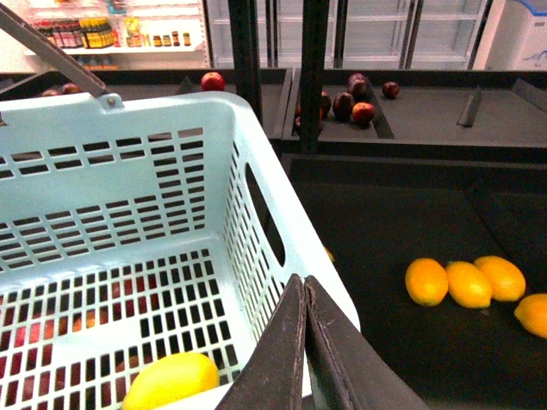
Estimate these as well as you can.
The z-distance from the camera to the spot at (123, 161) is 32.7cm.
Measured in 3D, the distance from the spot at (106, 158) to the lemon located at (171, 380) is 21.2cm.
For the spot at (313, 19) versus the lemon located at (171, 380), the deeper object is the spot at (313, 19).
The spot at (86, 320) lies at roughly 36.1cm from the camera.
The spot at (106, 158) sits 33.2cm from the camera.
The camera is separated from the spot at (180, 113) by 32.0cm.
